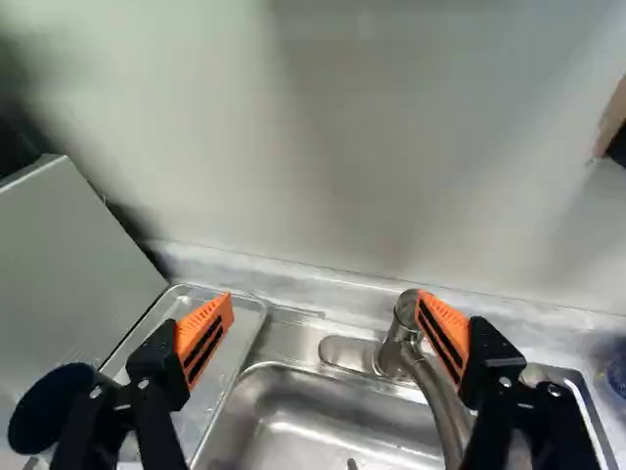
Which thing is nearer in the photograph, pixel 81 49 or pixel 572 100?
pixel 572 100

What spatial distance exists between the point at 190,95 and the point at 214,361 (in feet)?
1.373

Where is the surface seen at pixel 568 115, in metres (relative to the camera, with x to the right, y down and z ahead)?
(0.229, -0.121, 0.209)

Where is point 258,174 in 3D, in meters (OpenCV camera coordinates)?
(-0.091, -0.102, 0.338)

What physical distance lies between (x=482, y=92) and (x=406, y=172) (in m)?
0.100

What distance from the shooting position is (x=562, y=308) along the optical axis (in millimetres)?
365

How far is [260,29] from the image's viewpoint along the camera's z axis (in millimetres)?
222

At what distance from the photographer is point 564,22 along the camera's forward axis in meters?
0.169

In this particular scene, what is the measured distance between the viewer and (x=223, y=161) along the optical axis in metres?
0.336

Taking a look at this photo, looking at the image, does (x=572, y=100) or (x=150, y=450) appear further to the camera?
(x=572, y=100)

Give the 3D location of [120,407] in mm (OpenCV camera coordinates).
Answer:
(-88, 71, 100)

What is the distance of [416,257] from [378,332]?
0.173m

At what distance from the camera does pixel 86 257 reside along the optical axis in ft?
1.141

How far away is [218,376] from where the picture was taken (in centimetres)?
40.4

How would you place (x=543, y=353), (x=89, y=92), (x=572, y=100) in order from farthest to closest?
(x=543, y=353) > (x=89, y=92) > (x=572, y=100)

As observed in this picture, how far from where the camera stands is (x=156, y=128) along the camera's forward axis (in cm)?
32.5

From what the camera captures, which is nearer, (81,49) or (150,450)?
(150,450)

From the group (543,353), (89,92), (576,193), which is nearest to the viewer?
(576,193)

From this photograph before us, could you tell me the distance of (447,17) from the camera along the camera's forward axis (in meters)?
0.186

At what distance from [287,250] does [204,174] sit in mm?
183

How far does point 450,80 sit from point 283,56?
0.537 feet

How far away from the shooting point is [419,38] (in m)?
0.200

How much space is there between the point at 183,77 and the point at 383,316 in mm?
474
